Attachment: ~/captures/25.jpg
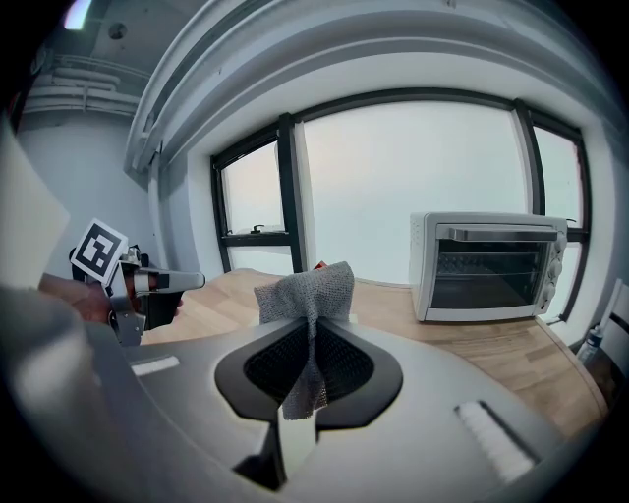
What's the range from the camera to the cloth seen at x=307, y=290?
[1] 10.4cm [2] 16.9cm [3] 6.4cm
1
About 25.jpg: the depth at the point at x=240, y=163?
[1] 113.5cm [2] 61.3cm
1
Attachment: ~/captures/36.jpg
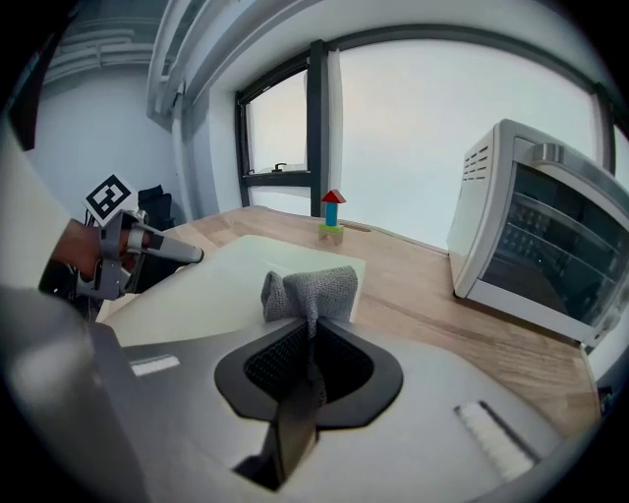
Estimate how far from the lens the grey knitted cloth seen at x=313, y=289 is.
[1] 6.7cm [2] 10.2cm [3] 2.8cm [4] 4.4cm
2
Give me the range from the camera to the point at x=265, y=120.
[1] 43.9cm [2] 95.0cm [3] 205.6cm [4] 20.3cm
2
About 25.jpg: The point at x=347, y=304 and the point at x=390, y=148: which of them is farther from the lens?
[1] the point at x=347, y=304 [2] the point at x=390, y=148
2
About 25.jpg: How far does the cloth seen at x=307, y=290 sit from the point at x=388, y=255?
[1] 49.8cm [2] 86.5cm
2
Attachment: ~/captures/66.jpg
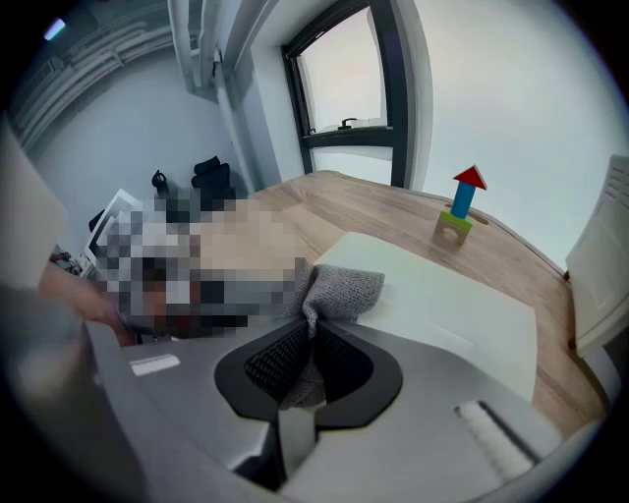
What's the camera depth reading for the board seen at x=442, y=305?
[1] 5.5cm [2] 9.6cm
2
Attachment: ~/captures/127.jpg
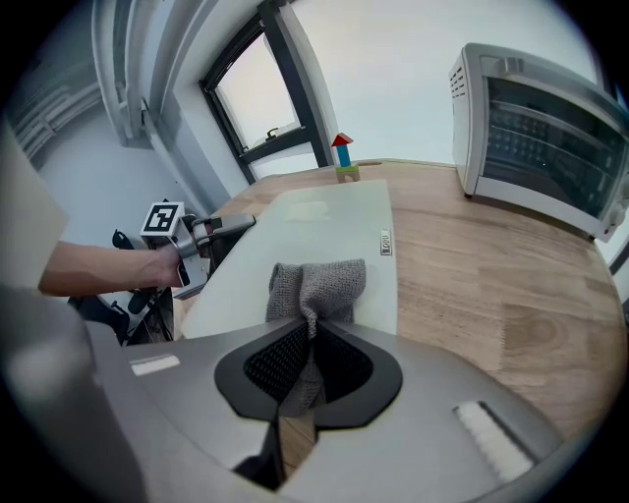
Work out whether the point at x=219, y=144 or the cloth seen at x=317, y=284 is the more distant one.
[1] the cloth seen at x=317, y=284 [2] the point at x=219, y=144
2
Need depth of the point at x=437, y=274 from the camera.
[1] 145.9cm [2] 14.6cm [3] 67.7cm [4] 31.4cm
2
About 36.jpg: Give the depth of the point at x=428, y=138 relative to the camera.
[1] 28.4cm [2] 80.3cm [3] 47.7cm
3
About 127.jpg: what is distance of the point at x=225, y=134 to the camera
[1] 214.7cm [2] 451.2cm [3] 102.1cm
3
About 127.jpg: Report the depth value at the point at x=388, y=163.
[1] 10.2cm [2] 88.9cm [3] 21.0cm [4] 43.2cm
4
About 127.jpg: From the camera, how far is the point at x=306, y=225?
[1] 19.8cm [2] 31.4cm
1
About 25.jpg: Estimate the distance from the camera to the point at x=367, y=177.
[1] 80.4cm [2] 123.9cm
1
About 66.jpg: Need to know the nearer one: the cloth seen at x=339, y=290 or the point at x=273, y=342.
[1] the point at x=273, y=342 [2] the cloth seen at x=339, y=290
1
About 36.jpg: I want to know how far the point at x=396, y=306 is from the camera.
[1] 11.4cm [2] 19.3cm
2
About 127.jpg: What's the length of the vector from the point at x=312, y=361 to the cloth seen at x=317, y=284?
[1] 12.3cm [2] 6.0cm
2
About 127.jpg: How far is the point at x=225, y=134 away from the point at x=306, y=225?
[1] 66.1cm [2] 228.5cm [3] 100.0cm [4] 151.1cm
4
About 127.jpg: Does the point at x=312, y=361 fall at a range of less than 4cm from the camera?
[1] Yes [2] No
2
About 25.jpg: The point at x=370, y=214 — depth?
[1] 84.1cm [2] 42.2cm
1
